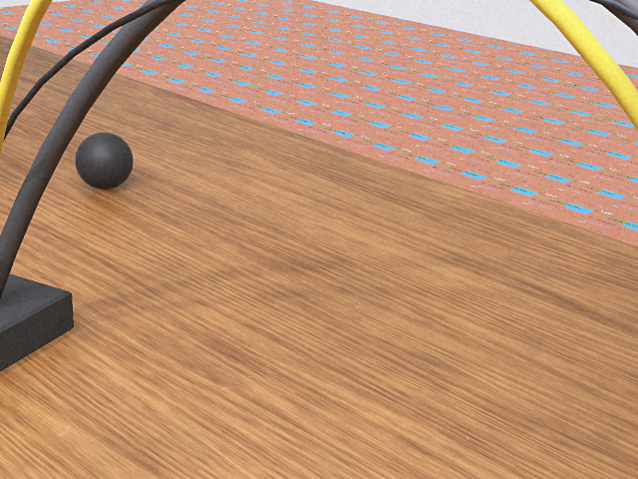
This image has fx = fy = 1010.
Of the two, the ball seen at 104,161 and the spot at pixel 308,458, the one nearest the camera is the spot at pixel 308,458.
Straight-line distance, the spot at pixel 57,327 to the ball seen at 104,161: 0.262 m.
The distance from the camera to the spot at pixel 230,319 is 0.681 m.
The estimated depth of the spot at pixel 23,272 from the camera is 0.737 m.
